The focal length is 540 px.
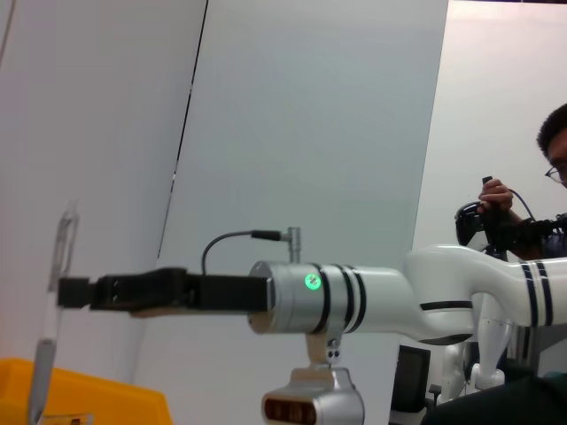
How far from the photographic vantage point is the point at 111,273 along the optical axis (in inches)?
30.12

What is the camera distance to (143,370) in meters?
0.86

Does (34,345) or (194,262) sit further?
(194,262)

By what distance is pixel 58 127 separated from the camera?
61.3cm

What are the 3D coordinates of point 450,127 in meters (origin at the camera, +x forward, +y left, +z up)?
(2.895, -0.921, 0.466)

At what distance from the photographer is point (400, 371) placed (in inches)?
102.88

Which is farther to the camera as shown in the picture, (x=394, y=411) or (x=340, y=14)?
(x=394, y=411)

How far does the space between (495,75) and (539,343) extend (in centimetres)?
162.8

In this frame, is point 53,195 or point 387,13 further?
point 387,13

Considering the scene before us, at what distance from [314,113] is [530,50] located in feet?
8.23

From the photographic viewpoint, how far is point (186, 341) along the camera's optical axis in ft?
2.82

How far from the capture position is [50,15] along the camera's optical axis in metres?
0.58

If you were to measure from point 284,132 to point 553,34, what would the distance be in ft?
8.62

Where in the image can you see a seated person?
(559, 142)

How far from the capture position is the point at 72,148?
2.110 ft

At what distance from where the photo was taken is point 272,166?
2.876 ft

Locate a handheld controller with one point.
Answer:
(483, 221)

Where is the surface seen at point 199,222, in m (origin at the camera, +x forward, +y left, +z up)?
(0.889, 0.128, -0.013)

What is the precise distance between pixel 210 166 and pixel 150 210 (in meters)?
0.12
